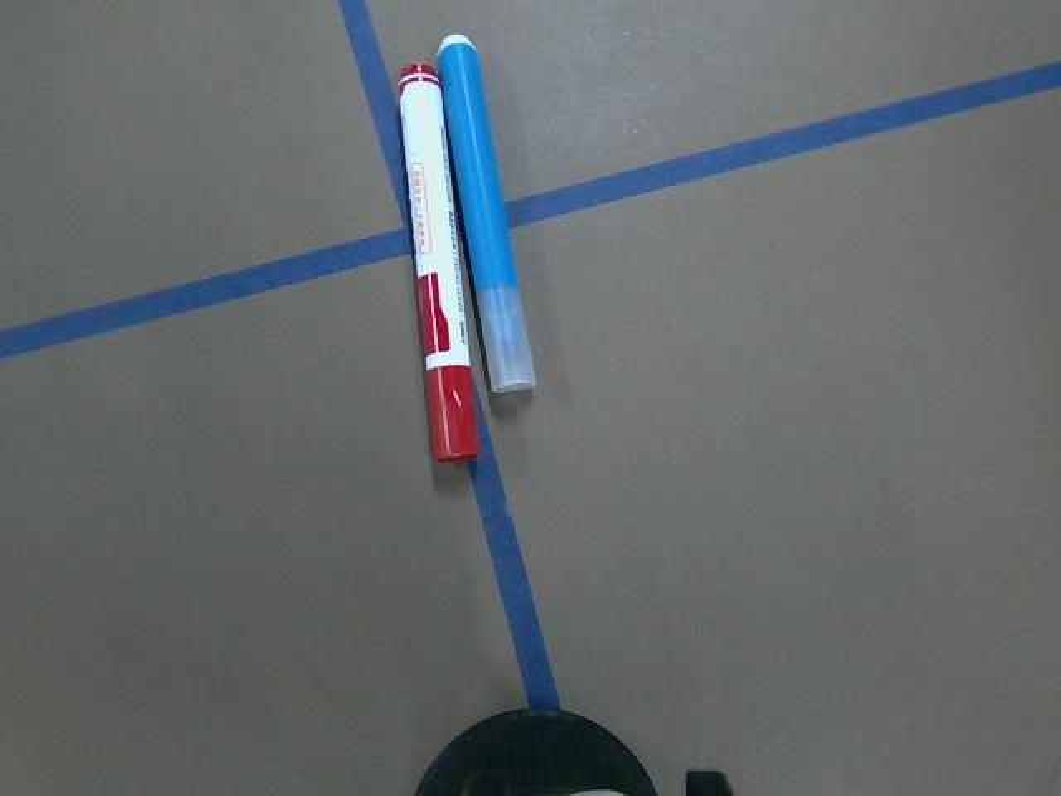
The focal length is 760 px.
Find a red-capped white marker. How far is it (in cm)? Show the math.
Location: (440, 286)
Opposite edges: (419, 64), (457, 460)
Span in the image = √((457 - 419)² + (460 - 64)²) = 398 px
True span ≈ 14.4 cm
Distance from the camera = focal length · true span / span in the image = 760 · 14.4 / 398 = 27.5 cm
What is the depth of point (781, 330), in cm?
27.5
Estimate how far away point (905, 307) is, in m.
0.278
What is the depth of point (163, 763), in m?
0.243
